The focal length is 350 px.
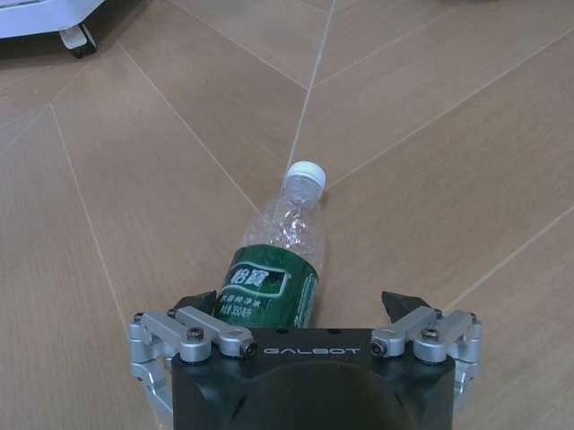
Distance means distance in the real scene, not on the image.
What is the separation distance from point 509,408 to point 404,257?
0.109 m

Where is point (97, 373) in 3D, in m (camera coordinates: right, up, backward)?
(-0.136, -0.115, -0.257)

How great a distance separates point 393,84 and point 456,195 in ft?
0.563

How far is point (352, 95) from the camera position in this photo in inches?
15.65

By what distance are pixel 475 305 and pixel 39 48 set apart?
2.795 ft

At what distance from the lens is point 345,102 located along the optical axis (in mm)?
392

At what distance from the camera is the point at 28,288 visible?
319 millimetres

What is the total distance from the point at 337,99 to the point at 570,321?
29.4 cm

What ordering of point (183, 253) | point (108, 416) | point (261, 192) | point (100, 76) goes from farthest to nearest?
point (100, 76), point (261, 192), point (183, 253), point (108, 416)

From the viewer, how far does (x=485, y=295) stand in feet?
0.771

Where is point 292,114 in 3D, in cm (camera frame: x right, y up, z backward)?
(1.2, 11.7, -39.8)

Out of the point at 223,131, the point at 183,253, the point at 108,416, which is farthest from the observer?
the point at 223,131

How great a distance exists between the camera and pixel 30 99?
0.559 m

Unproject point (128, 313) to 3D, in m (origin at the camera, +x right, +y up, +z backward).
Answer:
(-0.123, -0.077, -0.281)

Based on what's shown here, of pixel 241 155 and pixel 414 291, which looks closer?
pixel 414 291

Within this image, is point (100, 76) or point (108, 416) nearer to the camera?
point (108, 416)

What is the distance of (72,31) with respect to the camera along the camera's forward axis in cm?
56.8

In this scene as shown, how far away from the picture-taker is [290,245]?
23.3cm

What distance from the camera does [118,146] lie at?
42.8cm

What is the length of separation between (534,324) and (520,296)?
19 millimetres

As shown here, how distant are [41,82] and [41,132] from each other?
16.6 cm

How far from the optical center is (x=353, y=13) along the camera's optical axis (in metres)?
0.518

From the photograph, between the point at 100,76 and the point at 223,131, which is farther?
the point at 100,76
